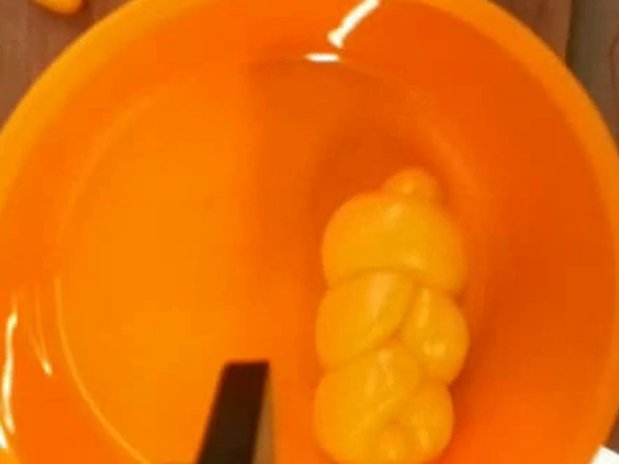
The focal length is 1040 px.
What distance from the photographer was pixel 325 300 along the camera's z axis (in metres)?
0.268

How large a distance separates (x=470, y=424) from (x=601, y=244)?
0.062m

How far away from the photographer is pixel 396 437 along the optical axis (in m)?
0.261

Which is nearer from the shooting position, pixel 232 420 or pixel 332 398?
pixel 232 420

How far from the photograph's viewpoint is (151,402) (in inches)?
10.94

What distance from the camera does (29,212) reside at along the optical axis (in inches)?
9.74

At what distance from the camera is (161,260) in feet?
0.899

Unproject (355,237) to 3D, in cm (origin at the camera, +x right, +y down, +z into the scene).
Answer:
(1.2, 0.2, 26.6)

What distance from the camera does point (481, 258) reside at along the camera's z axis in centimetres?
28.5

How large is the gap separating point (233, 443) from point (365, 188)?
0.520 ft

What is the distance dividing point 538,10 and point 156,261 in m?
0.125

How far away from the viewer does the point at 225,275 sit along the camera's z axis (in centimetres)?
27.8

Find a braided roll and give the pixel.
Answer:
[389,327]

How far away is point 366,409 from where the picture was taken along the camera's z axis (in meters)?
0.257

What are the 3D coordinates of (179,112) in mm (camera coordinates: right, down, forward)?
(-33, -30, 269)

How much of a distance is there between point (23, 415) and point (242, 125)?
90 millimetres

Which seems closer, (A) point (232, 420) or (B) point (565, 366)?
(A) point (232, 420)

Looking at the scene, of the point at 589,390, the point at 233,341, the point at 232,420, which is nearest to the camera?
the point at 232,420
